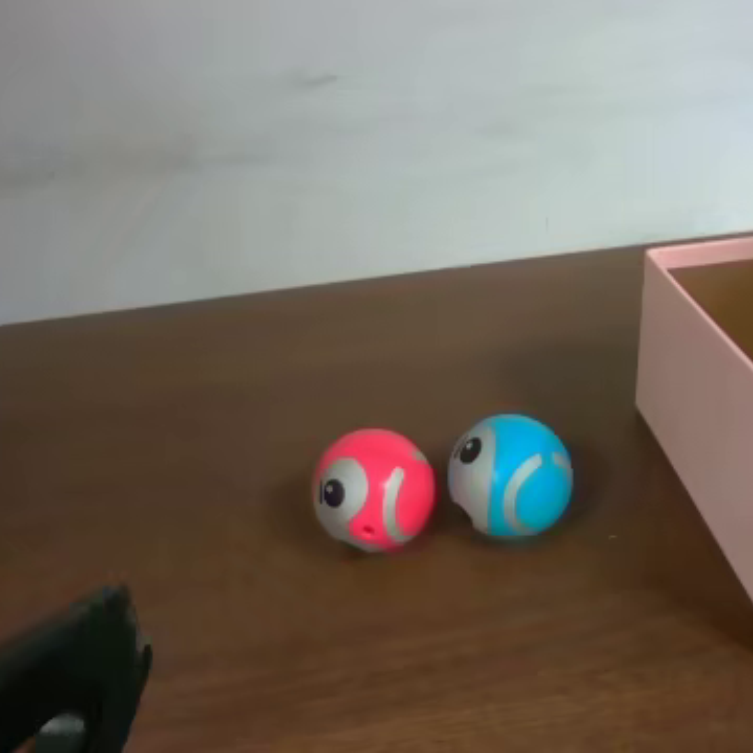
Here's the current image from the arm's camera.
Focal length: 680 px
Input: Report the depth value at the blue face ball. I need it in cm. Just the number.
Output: 30.2
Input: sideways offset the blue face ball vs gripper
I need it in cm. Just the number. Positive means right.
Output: 1.6
